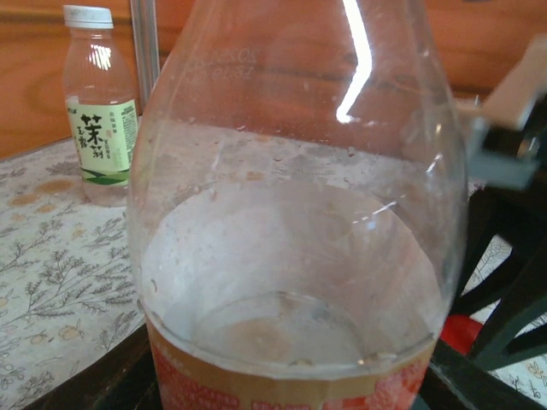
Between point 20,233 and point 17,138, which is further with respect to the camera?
point 17,138

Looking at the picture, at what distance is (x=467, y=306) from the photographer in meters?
0.202

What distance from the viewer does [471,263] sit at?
0.183 metres

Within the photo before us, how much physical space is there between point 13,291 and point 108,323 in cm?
8.9

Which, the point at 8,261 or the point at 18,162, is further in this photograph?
the point at 18,162

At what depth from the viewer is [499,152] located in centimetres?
12.3

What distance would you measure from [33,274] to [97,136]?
0.145 m

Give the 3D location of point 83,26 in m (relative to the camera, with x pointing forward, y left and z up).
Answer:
(0.306, 0.177, 0.165)

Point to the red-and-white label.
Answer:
[291,400]

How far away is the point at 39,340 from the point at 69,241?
0.392 feet

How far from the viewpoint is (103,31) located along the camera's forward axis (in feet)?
1.041

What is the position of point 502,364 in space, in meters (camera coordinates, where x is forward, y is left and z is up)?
(0.165, -0.114, -0.080)

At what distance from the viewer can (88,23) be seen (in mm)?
306

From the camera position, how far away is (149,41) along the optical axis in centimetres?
69.9

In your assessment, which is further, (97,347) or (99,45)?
(99,45)

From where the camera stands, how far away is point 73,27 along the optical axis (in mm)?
307

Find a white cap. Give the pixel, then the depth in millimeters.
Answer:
(88,14), 302 millimeters

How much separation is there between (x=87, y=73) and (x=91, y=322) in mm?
232

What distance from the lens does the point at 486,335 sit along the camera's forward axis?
15.8 cm
